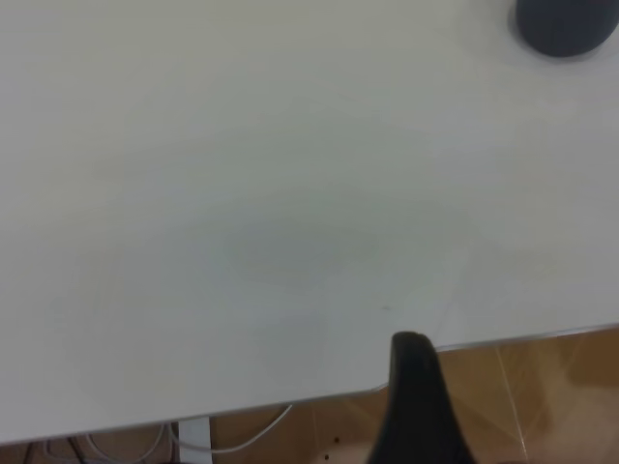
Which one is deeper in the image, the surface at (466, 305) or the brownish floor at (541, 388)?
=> The brownish floor at (541, 388).
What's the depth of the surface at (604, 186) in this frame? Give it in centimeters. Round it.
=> Roughly 53 cm.
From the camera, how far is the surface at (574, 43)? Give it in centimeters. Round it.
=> Roughly 55 cm.
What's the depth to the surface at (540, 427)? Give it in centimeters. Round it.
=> Roughly 148 cm.
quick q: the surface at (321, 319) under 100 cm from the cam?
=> Yep.
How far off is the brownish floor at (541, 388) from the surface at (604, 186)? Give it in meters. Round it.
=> Roughly 1.12 m.
